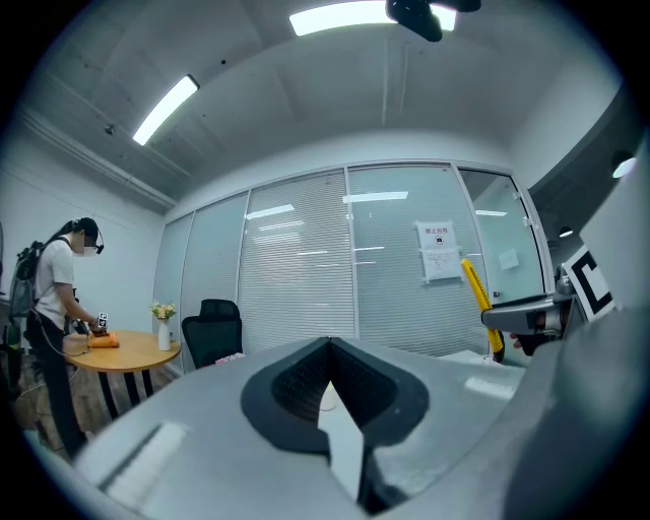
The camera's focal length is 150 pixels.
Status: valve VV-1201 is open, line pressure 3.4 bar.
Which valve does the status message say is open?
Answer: Valve VV-1201
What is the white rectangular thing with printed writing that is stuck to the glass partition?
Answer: It is a paper sign or notice.
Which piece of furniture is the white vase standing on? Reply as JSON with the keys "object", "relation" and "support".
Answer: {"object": "white vase", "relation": "on", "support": "round table"}
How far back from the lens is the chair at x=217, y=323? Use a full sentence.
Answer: Along the camera's viewing axis, the chair at x=217, y=323 is 100cm out.
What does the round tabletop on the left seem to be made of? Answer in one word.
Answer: Wood
